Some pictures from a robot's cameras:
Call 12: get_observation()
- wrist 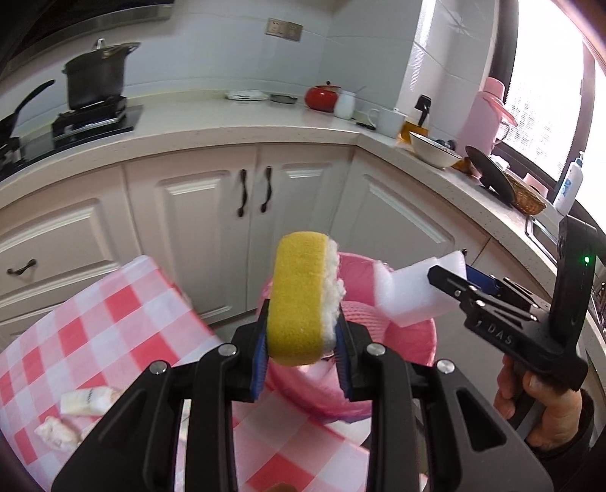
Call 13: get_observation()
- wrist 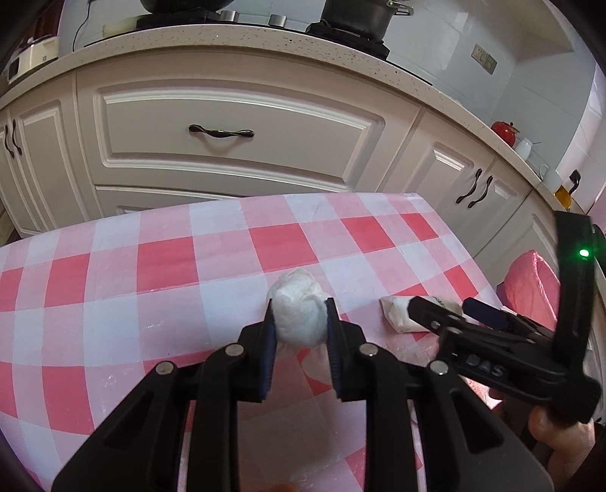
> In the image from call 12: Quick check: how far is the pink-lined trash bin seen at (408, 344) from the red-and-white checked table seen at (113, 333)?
approx. 45.2 centimetres
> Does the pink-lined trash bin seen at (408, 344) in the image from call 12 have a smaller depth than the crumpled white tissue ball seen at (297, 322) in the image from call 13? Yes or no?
no
